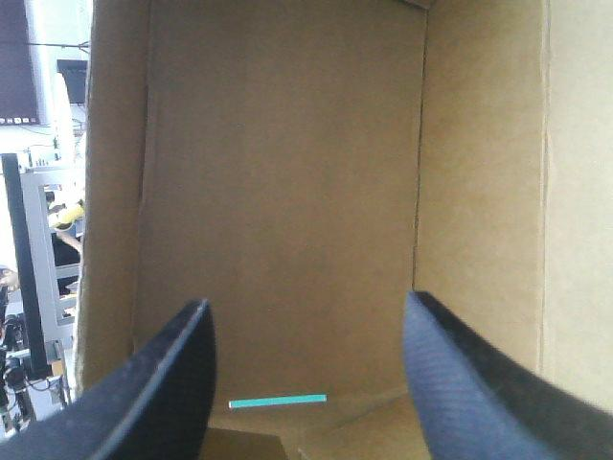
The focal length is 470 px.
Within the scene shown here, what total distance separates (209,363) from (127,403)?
3.9cm

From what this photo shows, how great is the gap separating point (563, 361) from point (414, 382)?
7.75 inches

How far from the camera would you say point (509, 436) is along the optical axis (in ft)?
0.21

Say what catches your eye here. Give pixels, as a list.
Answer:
- thin teal-green slit [279,401]

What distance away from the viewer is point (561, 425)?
0.06m

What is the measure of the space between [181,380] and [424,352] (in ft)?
0.16

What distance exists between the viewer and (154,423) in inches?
3.03

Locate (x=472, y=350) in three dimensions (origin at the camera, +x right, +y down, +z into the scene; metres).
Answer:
(0.031, 0.027, 0.088)

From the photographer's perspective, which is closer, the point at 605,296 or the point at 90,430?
the point at 90,430

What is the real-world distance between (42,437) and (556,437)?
0.07m

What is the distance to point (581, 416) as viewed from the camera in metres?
0.07

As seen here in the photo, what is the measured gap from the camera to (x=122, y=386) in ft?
0.26

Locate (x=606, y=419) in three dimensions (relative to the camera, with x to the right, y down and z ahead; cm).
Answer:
(4.2, 2.9, 6.5)

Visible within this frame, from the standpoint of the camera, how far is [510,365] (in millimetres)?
83

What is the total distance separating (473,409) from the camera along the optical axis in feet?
0.25

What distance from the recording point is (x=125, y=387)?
79 millimetres

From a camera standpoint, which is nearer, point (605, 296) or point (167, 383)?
point (167, 383)
